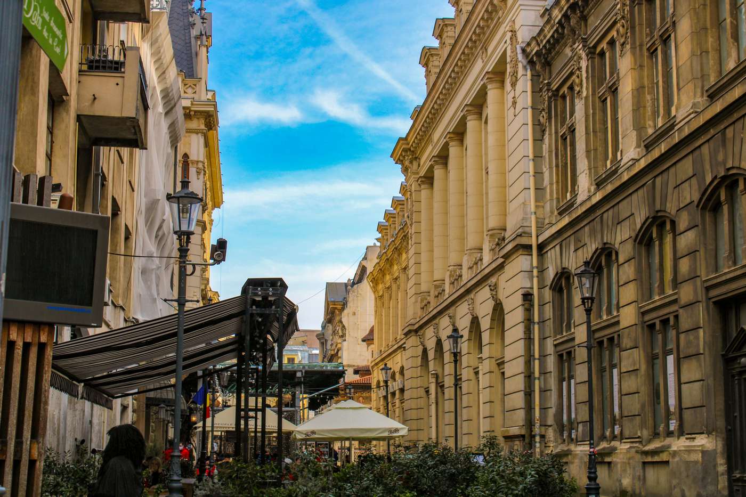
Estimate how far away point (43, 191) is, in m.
9.47
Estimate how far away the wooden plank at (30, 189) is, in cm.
923.4
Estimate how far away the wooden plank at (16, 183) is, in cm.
888.3
